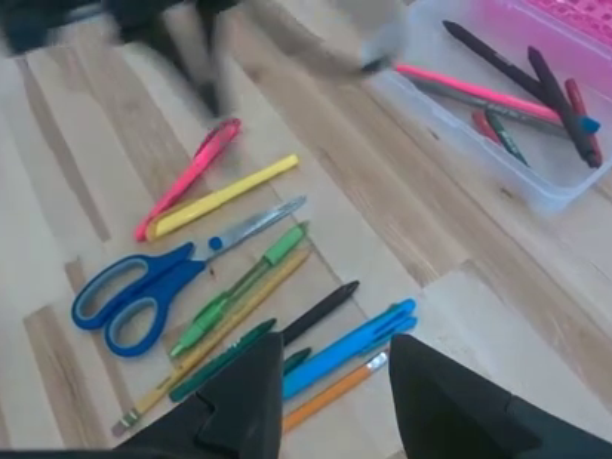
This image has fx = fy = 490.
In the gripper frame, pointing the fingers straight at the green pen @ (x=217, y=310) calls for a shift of 0.06 metres left and 0.09 metres down.
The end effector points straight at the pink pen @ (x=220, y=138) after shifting 0.07 metres left and 0.02 metres up.
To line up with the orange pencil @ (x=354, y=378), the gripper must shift right.
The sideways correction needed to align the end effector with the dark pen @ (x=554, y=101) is 0.20 metres right.
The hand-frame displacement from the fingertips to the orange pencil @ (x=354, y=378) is 0.03 metres right, 0.12 metres down and 0.18 metres forward.
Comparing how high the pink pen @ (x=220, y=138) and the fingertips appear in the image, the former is higher.
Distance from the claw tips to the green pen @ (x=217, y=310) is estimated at 0.25 metres.
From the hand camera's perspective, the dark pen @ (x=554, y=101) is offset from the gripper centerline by 0.05 metres up.
